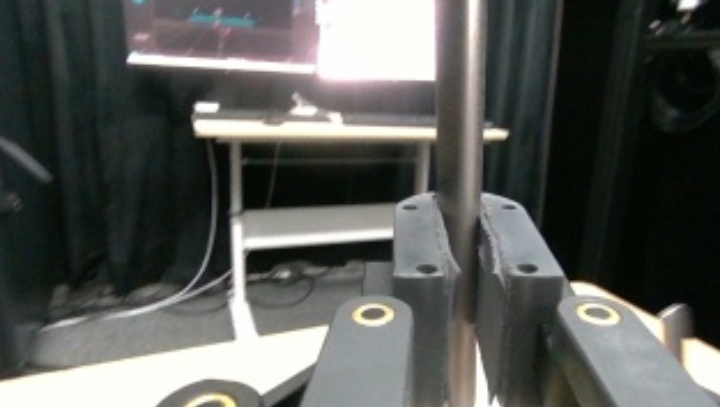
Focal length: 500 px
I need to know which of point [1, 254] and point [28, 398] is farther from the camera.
point [1, 254]
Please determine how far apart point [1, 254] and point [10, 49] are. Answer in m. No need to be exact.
0.6 metres
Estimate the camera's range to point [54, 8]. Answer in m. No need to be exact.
1.7 metres
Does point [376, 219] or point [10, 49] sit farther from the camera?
point [376, 219]
